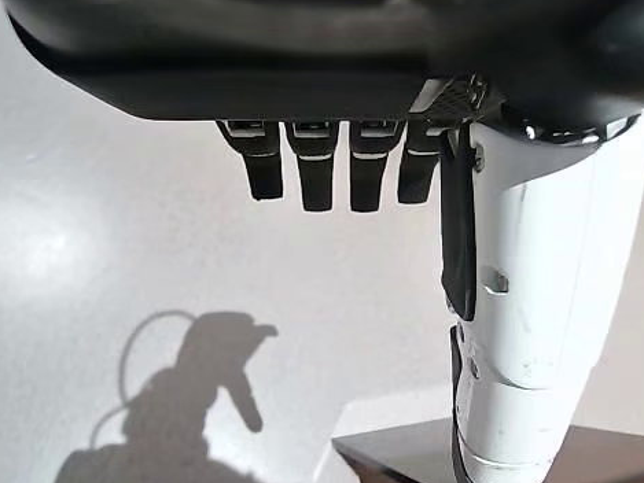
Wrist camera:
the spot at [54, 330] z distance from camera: 21.2 in
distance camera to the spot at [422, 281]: 26.0 in
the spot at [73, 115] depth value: 24.9 in
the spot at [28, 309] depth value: 21.3 in
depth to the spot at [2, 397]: 19.9 in
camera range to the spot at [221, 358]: 22.3 in
